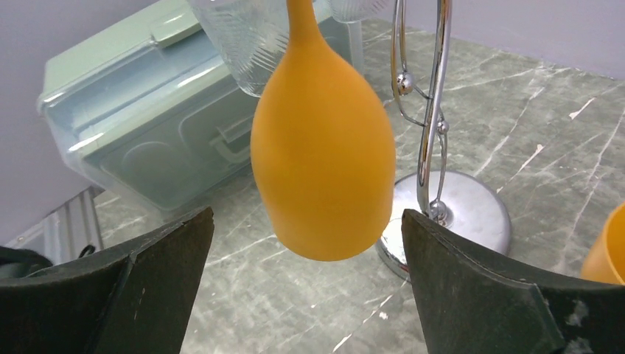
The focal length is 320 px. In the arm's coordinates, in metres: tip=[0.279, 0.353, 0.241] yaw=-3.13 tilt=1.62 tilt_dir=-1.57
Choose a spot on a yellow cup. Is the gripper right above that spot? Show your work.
Yellow cup: pixel (604, 263)
Where the gripper would land: (305, 215)
Offset right in the image ≈ 0.136 m
Offset up in the image ≈ -0.011 m
Image right, in the arm's axes = (cos(yaw), sin(yaw)) = (cos(-3.13), sin(-3.13)) = (-1.000, -0.012)
Image up, in the arm's axes = (-sin(yaw), cos(yaw)) = (0.012, -1.000)
Move = offset right × image right + offset up × image up = 0.136 × (-1.000, -0.012) + (-0.011) × (0.012, -1.000) = (-0.136, 0.009) m
Goal = tip + move = (0.279, 0.353) + (-0.136, 0.009) = (0.143, 0.362) m
Distance to move = √((-0.136)² + 0.009²) = 0.136 m
Lined up (within 0.02 m)? 0.136 ≥ 0.02, so no
